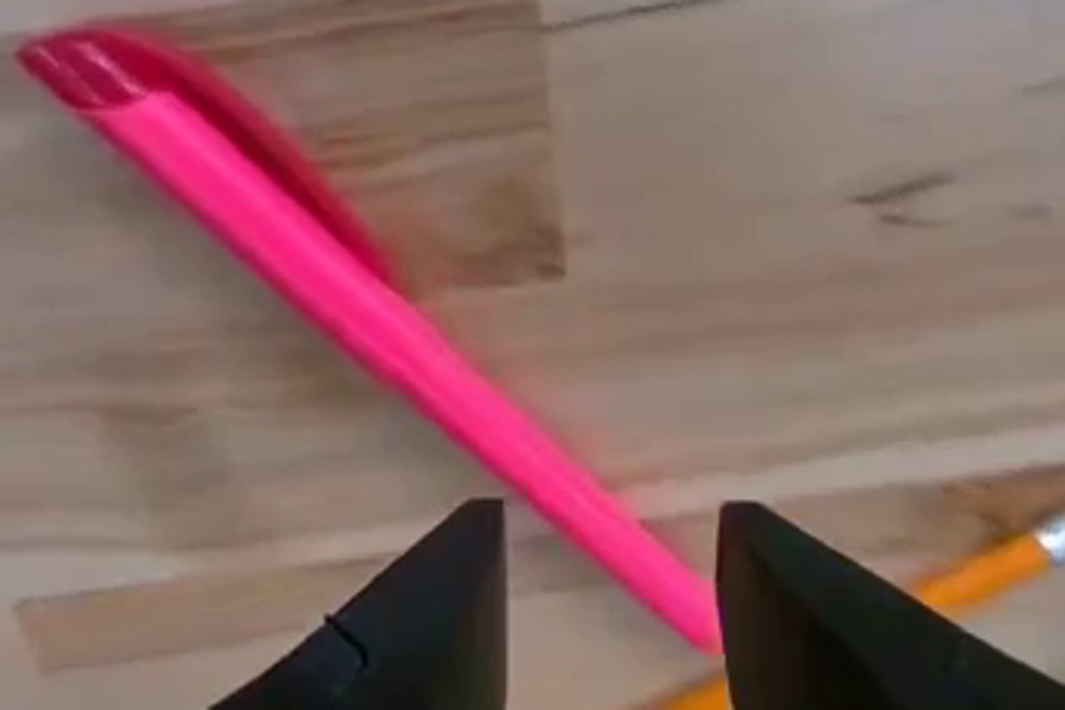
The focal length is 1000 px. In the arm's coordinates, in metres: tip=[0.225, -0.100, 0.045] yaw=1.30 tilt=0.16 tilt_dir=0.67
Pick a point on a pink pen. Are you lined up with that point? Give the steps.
Pink pen: at (313, 263)
Where the gripper would land: (558, 362)
Error right in the image ≈ -0.035 m
Error up in the image ≈ 0.020 m
Image right, in the arm's axes = (cos(yaw), sin(yaw)) = (cos(1.30), sin(1.30)) = (0.267, 0.964)
Image up, in the arm's axes = (-sin(yaw), cos(yaw)) = (-0.964, 0.267)
Move = error right × image right + error up × image up = -0.035 × (0.267, 0.964) + 0.020 × (-0.964, 0.267) = (-0.029, -0.028) m
Goal = tip + move = (0.225, -0.100) + (-0.029, -0.028) = (0.196, -0.128) m
Length of the move = √((-0.029)² + (-0.028)²) = 0.040 m
Lined up (within 0.02 m)? 0.040 ≥ 0.02, so no
